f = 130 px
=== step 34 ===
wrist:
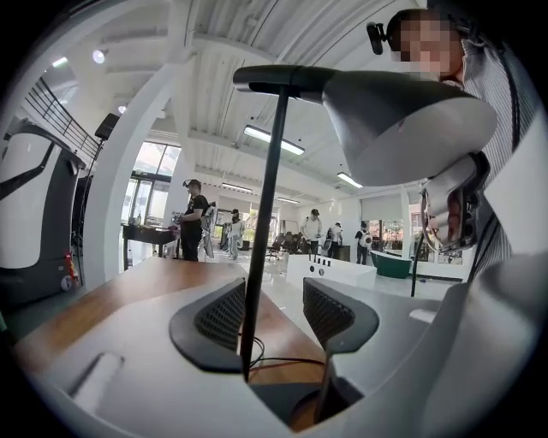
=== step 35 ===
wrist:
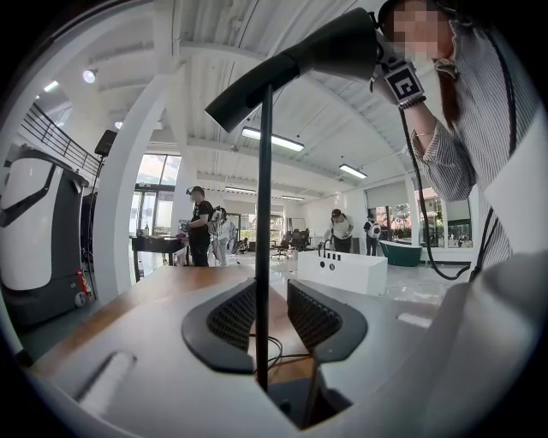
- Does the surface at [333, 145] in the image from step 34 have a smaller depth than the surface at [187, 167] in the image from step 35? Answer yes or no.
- Yes.
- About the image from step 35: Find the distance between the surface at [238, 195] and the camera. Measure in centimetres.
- 525 centimetres.
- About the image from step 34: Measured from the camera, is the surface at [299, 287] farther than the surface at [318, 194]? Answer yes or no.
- No.
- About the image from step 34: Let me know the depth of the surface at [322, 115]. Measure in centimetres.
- 171 centimetres.
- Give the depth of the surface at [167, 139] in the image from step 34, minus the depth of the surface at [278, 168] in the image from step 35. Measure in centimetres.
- 56 centimetres.
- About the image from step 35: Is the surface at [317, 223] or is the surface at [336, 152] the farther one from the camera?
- The surface at [317, 223].
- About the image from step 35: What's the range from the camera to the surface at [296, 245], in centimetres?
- 536 centimetres.
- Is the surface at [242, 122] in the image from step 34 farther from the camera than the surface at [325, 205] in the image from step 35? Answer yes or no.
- No.
